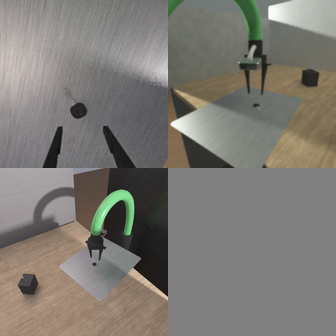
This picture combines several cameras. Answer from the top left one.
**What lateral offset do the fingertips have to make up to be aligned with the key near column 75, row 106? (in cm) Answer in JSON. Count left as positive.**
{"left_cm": 0.8}

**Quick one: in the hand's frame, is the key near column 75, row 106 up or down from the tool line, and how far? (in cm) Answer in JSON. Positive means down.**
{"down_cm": -0.3}

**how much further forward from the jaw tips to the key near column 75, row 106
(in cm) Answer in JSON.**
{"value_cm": 4.9}

